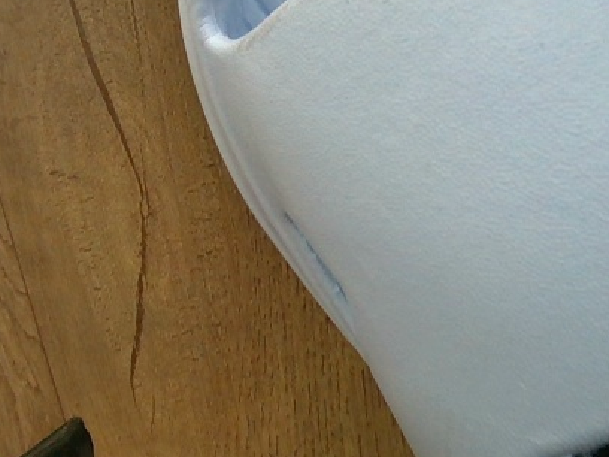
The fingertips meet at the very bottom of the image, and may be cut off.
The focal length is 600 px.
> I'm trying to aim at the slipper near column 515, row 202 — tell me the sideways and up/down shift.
0.8 inches to the right / 1.8 inches up
